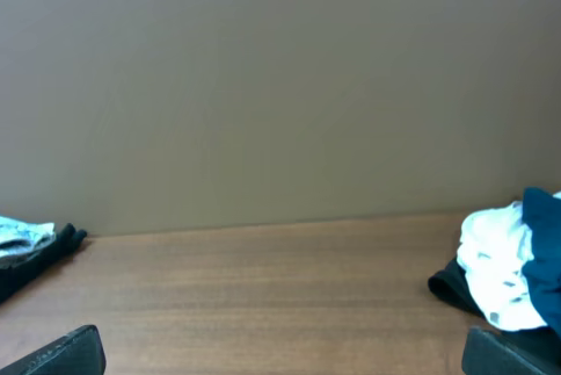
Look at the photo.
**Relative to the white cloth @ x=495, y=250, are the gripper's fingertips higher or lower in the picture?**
lower

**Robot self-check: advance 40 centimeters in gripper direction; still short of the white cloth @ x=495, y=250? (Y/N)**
N

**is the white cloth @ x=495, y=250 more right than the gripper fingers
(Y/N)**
Y

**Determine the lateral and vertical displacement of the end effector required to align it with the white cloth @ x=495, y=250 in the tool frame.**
right by 24.3 centimeters, down by 16.1 centimeters

